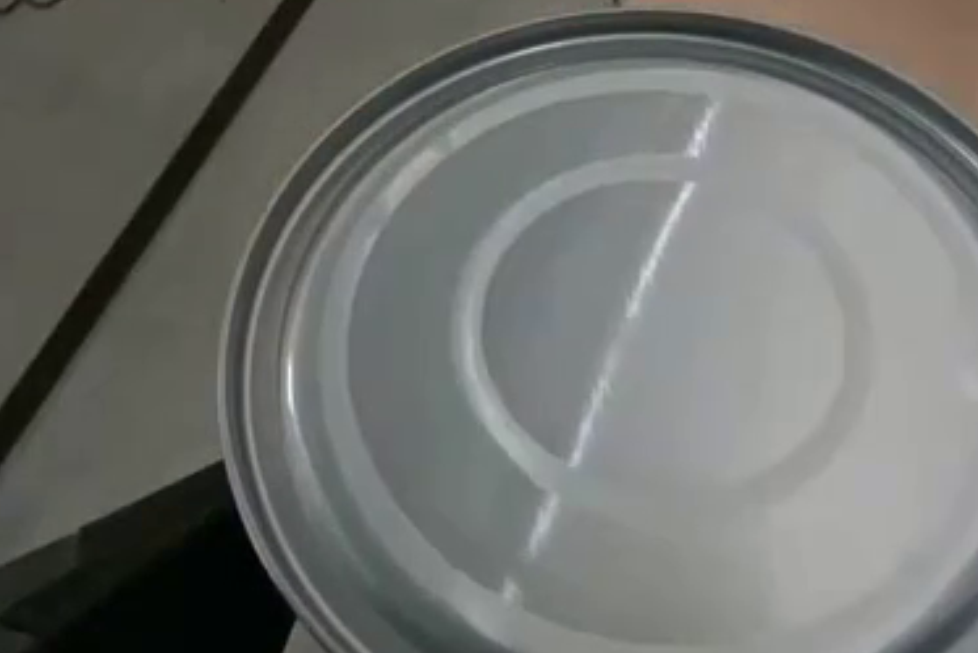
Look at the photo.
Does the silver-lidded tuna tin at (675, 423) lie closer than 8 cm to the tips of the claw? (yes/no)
Yes
